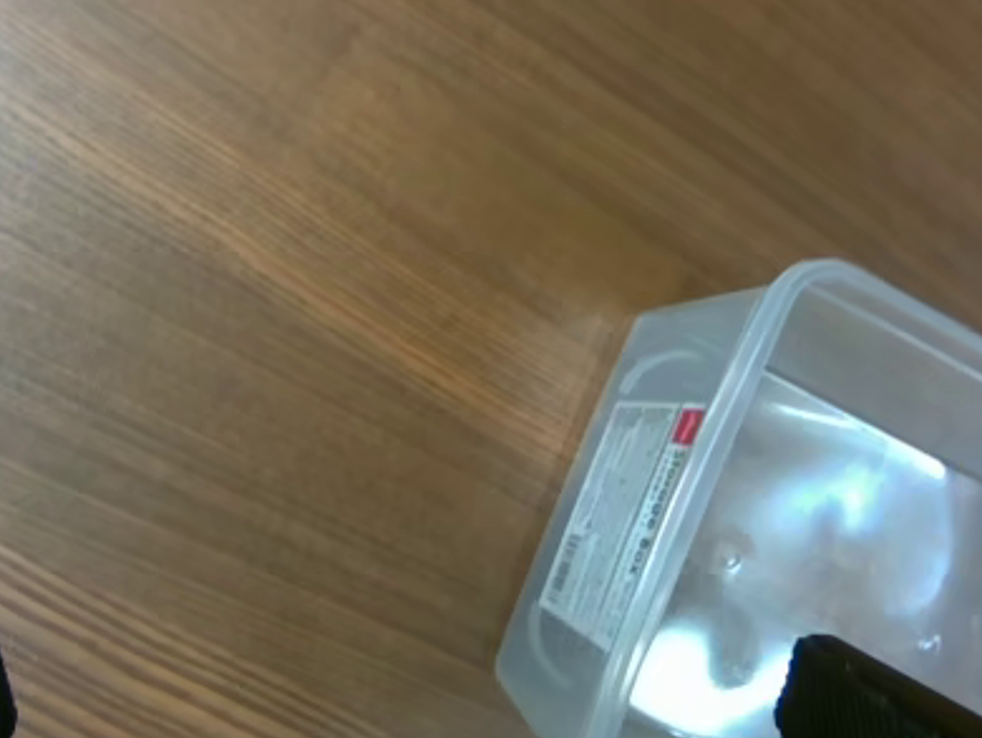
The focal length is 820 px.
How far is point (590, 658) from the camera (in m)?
0.25
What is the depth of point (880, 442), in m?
0.37
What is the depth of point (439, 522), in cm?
31.5
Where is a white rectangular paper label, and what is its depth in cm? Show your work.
Location: (648, 434)
Edges: (574, 626), (661, 403)
Size in the image = √((661 - 574)² + (626 - 403)²) = 239 px
Physical size ≈ 8.1 cm
Depth = focal length × physical size / size in the image = 820 × 8.1 / 239 = 27.8 cm
